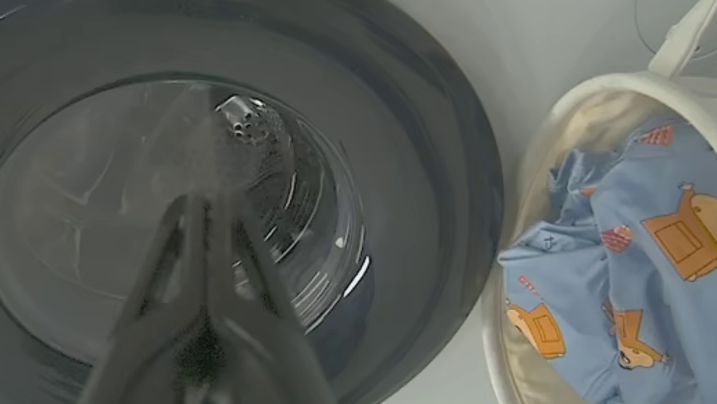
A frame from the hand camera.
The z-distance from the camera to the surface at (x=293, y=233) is 60.7 cm.
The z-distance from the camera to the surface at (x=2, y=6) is 34.8 cm.
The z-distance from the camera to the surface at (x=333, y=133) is 49.5 cm.
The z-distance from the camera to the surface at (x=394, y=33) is 42.3 cm.
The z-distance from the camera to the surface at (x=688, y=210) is 42.5 cm.
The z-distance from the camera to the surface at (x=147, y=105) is 50.0 cm.
